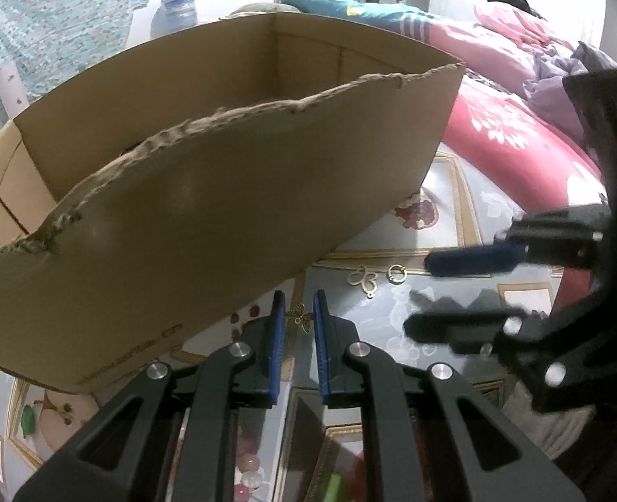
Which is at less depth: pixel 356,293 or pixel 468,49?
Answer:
Pixel 356,293.
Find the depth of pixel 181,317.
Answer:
4.4 in.
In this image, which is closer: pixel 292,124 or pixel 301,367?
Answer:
Pixel 292,124.
